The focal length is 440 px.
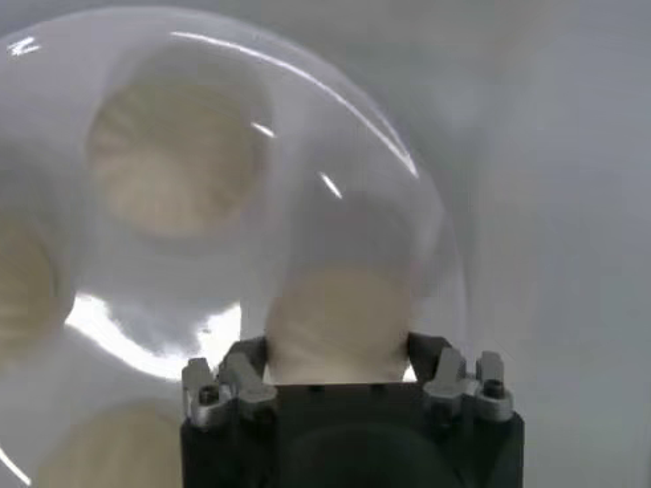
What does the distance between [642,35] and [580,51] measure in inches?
1.78

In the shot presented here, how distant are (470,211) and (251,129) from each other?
13.6 cm

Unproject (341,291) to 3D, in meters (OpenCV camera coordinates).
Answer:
(0.009, 0.026, 0.237)

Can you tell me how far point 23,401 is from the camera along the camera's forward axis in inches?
8.98

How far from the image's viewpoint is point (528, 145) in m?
0.267

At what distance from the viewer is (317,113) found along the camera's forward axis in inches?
9.32

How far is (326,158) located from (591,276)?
182mm

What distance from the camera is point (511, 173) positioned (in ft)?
0.871

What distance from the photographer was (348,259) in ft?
0.814

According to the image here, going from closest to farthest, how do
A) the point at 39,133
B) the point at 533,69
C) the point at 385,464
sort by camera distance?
the point at 385,464 < the point at 39,133 < the point at 533,69

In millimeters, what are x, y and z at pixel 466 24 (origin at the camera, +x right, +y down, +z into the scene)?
(84, -132, 262)

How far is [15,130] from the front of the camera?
8.61 inches

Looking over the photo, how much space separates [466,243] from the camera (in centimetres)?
26.1

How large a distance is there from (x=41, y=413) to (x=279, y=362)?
0.427 feet

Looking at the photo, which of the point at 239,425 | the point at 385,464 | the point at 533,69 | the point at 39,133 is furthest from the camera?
the point at 533,69

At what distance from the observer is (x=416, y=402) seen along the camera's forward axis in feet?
0.494

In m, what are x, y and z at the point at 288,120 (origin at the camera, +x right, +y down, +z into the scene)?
(-0.020, -0.067, 0.238)

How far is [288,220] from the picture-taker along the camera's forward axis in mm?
245

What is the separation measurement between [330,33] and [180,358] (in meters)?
0.201

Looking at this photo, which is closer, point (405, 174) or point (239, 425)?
point (239, 425)

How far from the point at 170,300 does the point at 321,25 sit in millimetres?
177

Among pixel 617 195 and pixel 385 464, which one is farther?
pixel 617 195

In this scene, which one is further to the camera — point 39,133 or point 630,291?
point 630,291
